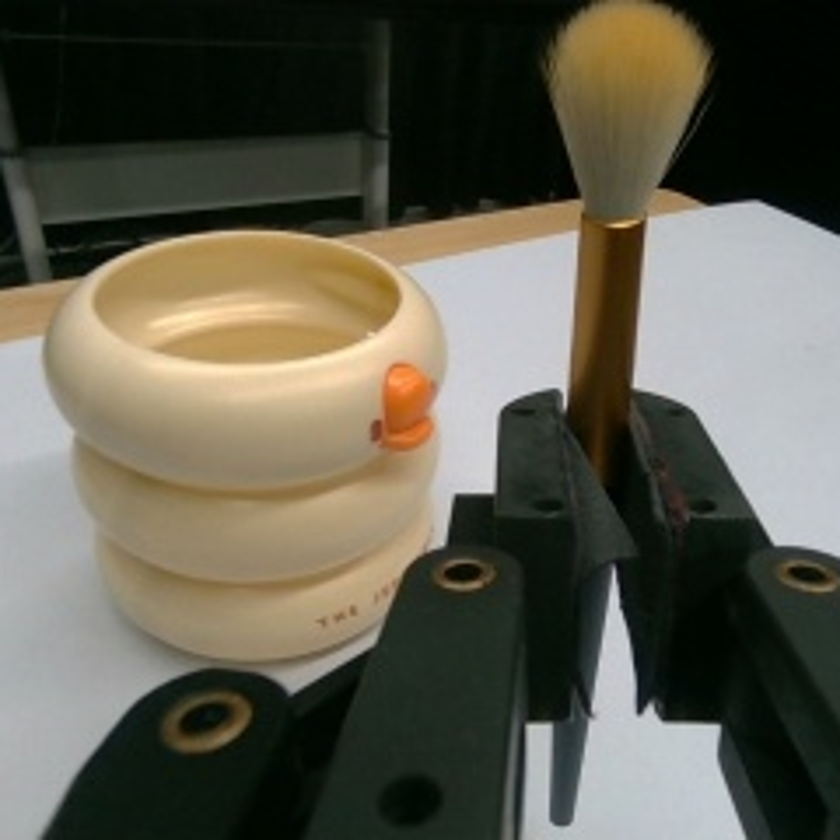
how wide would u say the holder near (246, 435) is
9.6 centimeters
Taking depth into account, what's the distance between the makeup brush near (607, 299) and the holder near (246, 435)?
11.1 centimeters
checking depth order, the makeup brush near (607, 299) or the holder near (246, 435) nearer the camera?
the makeup brush
